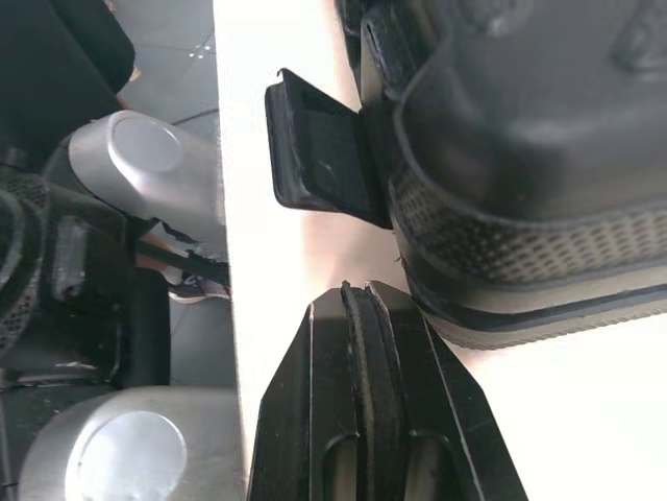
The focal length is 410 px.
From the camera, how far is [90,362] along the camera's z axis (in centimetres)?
24.7

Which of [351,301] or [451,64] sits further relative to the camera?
[351,301]

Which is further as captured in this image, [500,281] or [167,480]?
[167,480]

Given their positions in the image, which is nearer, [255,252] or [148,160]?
[255,252]

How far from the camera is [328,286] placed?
11.8 centimetres

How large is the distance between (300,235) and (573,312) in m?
0.077

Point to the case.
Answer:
(543, 156)

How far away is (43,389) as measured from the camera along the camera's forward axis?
22.5 cm

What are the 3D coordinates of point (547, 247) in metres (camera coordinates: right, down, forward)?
(0.029, 0.000, 0.054)

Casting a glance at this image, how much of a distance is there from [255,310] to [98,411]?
16.3 cm

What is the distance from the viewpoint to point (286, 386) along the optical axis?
62 mm

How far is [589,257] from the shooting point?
57 millimetres

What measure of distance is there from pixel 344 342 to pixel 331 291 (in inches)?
0.89

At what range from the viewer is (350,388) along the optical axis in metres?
0.060

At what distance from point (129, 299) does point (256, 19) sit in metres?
0.202

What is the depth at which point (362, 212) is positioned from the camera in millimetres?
81

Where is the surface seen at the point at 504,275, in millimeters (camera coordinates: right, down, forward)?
(25, 3, 59)

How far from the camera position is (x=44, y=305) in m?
0.224
